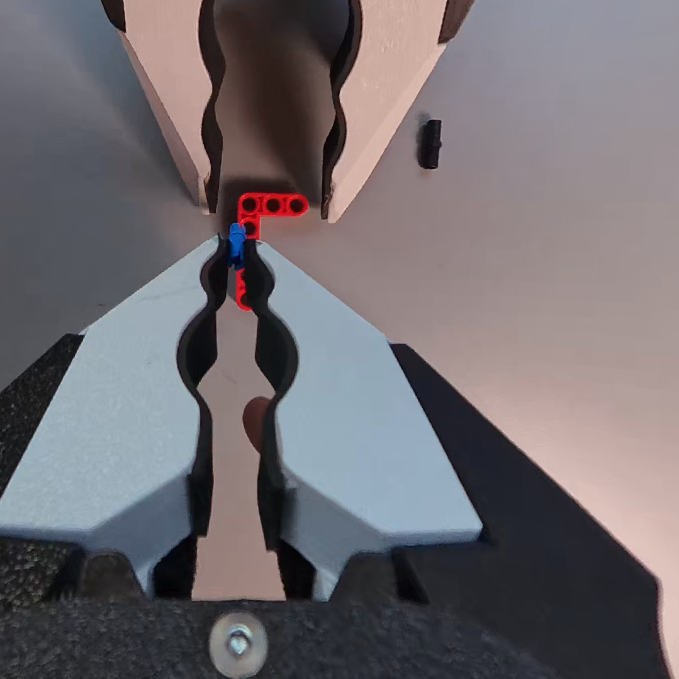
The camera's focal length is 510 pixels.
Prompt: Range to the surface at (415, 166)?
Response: 18.0 cm

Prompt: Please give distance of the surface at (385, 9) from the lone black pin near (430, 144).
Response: 6.6 cm

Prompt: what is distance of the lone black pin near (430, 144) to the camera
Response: 17.5 cm

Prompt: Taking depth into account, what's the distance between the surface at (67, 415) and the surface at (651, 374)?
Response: 20.3 cm

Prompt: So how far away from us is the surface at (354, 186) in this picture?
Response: 15.6 cm

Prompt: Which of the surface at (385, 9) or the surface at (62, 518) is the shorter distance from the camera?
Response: the surface at (62, 518)

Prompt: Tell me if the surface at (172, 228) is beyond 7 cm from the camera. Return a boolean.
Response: true

